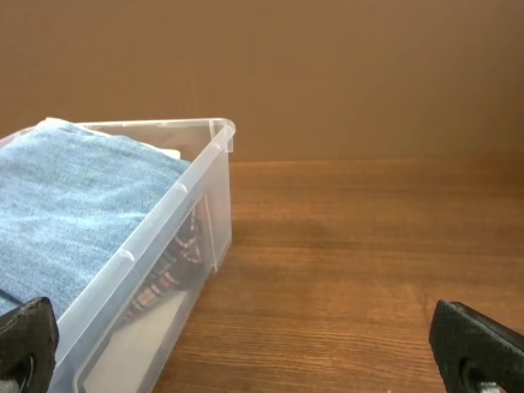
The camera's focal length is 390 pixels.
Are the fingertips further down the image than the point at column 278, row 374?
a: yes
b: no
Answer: b: no
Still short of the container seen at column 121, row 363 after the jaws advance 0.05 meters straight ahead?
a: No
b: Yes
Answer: b: Yes
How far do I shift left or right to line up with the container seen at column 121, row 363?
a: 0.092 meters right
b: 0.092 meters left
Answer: b: 0.092 meters left
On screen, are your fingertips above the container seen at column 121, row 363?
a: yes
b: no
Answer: a: yes
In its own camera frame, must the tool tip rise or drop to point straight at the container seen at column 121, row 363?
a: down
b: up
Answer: a: down
